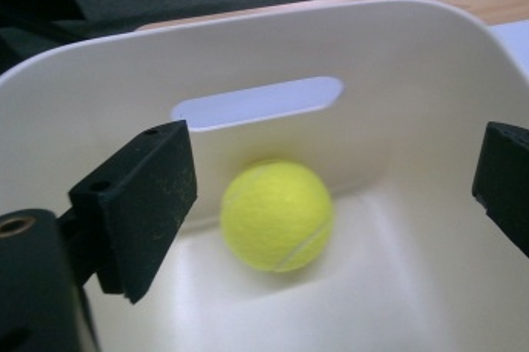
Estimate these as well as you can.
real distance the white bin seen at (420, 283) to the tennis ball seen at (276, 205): 4.4in
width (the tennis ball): 2.5in
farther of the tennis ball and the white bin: the white bin
